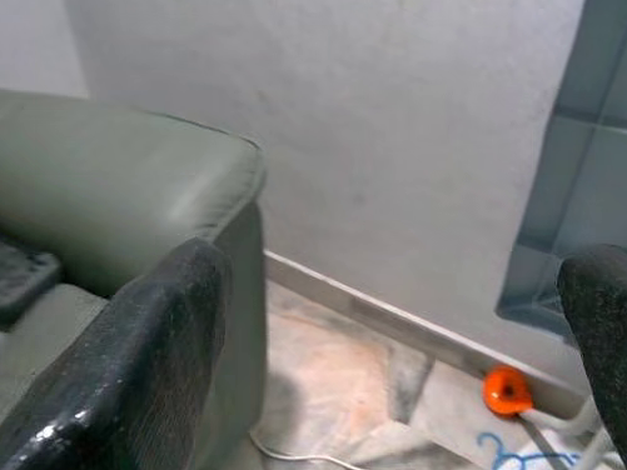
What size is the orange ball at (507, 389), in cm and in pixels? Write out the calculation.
True size: about 8.6 cm
Opposite edges: (484, 401), (525, 382)
Size in pixels = sqrt((525 - 484)^2 + (401 - 382)^2) = 45 px
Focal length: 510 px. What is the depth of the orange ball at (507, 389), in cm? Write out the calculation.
Distance from the camera = focal length * true size / size in pixels = 510 * 8.6 / 45 = 97.5 cm
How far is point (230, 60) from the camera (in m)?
0.968
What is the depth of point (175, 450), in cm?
7.4
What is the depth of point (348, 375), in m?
1.041
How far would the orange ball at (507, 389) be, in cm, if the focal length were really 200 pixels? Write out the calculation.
Distance from the camera = focal length * true size / size in pixels = 200 * 8.6 / 45 = 38.2 cm
